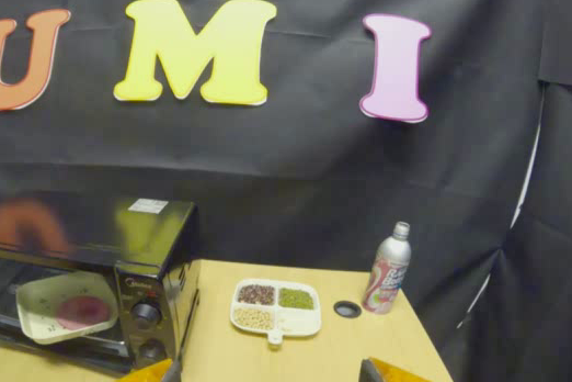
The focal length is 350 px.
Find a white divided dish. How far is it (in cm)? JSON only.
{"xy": [277, 321], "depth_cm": 57.3}
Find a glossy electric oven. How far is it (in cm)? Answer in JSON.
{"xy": [72, 263], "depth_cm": 35.2}
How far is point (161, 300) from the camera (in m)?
0.368
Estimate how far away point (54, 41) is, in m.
0.598
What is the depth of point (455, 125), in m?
0.697
